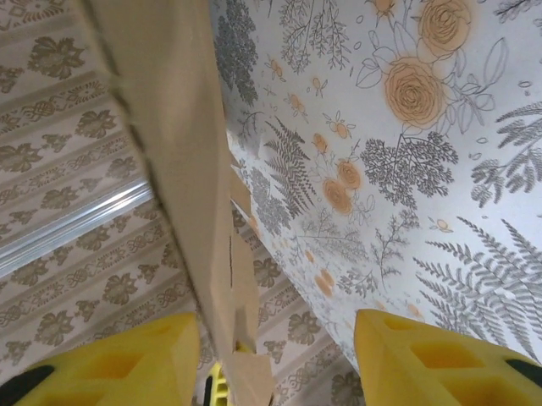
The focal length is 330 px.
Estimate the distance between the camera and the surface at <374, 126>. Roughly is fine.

about 231 mm

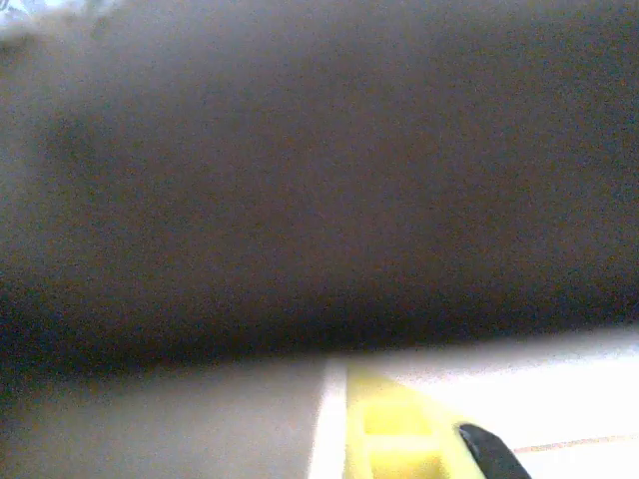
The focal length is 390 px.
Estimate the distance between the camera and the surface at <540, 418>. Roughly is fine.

about 154 mm

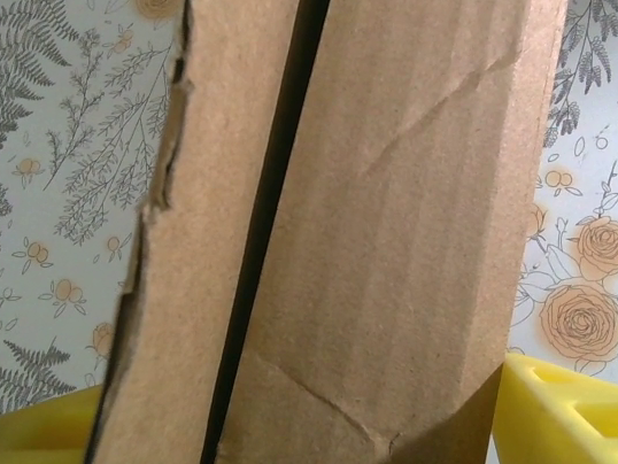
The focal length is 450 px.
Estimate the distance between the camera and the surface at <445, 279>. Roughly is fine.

about 76 mm

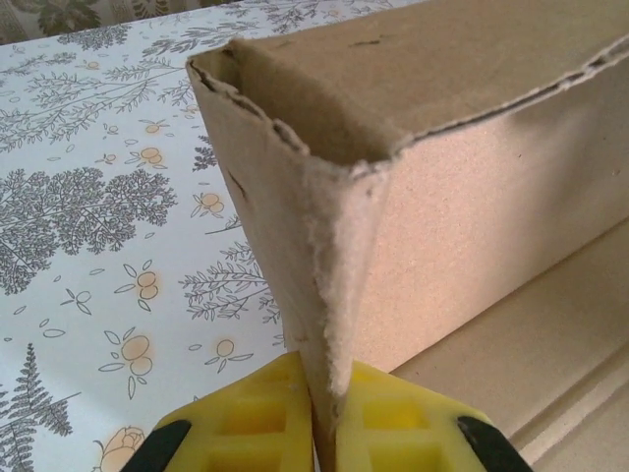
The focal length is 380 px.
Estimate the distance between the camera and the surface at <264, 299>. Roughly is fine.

about 203 mm

